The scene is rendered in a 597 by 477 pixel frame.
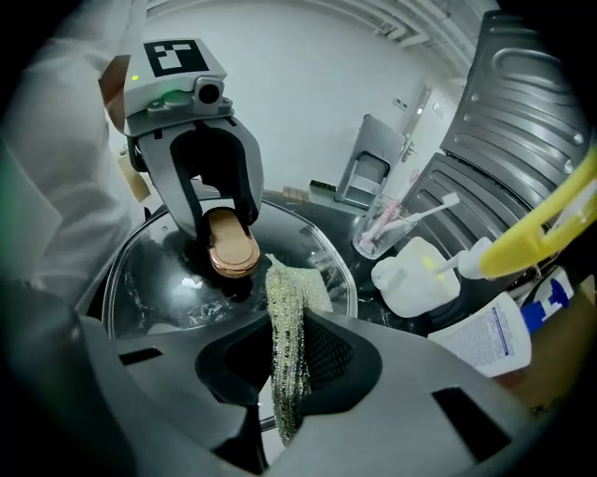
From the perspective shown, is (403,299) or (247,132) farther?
(403,299)

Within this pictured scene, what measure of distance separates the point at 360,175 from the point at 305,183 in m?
0.748

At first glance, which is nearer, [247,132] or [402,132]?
[247,132]

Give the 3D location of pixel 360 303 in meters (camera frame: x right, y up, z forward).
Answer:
(0.091, -0.094, 0.180)

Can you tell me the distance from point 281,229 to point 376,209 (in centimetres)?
18.0

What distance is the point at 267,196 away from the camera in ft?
0.999

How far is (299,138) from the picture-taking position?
150.9 centimetres

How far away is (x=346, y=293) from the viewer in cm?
17.8

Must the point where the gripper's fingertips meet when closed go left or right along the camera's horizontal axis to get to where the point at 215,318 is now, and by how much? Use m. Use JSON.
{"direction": "left", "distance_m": 0.074}

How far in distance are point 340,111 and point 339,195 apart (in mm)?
1045

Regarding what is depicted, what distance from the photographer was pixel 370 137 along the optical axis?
4.330 feet

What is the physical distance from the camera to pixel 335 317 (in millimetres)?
89

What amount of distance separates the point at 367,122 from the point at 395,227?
1.742 m

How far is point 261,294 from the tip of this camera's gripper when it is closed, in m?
0.056

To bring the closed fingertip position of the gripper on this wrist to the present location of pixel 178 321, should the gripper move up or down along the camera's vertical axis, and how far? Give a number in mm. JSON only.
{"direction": "down", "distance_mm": 30}

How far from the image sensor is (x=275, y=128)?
1.411 meters

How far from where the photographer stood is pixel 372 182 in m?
1.665

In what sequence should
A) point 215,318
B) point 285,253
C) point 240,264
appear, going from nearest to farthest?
point 240,264
point 215,318
point 285,253

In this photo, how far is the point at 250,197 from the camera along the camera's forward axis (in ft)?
0.358

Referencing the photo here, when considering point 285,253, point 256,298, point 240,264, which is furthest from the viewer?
point 285,253

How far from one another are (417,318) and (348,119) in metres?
1.993

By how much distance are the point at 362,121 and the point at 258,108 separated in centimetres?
124.3

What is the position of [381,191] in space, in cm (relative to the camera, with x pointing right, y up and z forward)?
(119.3, 64.6, 174.3)

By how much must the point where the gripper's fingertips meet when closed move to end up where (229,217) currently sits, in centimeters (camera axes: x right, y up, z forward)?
(-5.2, 7.1, 1.0)

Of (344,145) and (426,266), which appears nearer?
(426,266)

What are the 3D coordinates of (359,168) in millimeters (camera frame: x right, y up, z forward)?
(772, 853, 1542)

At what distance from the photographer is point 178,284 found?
0.126 metres
